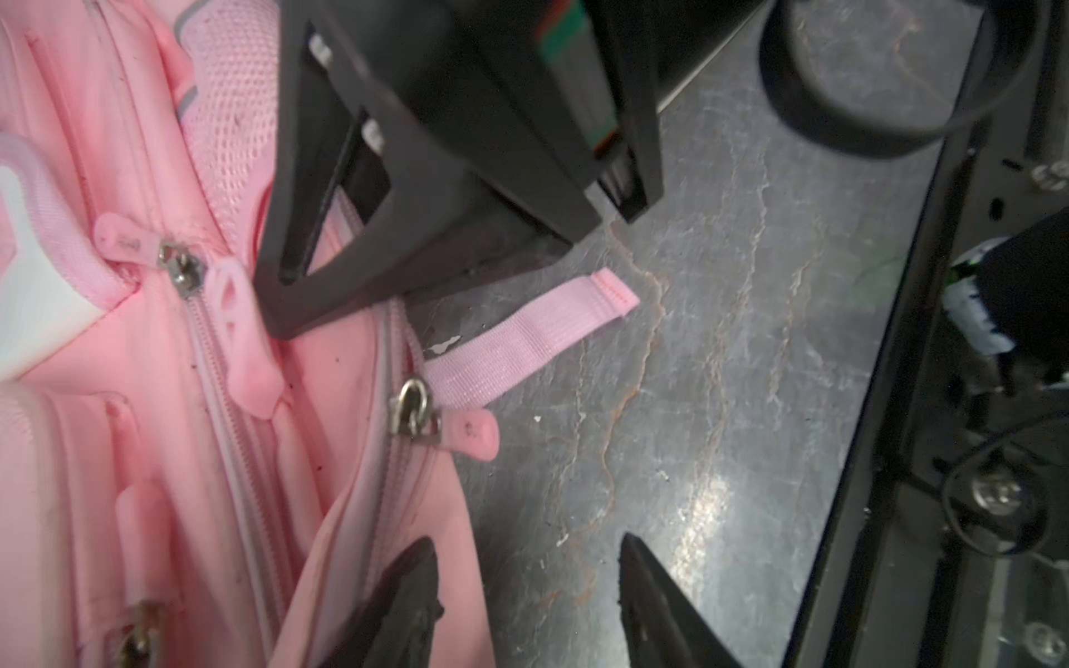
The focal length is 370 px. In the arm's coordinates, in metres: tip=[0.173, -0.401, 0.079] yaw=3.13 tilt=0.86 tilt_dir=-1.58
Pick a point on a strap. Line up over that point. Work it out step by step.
Strap: pixel (521, 341)
Where the gripper would land: (528, 534)
Gap right in the picture ≈ -0.003 m
Gap up in the picture ≈ 0.081 m
Picture right, in the arm's axes = (cos(yaw), sin(yaw)) = (cos(3.13), sin(3.13)) = (-1.000, 0.012)
Picture up, in the arm's axes = (-sin(yaw), cos(yaw)) = (-0.012, -1.000)
Move = gap right · picture right + gap up · picture up = -0.003 · (-1.000, 0.012) + 0.081 · (-0.012, -1.000) = (0.002, -0.081) m
Goal = tip + move = (0.173, -0.401) + (0.002, -0.081) = (0.175, -0.482) m
Distance to move = √(0.002² + (-0.081)²) = 0.081 m
Lined up to begin with (within 0.02 m)? 0.081 ≥ 0.02, so no
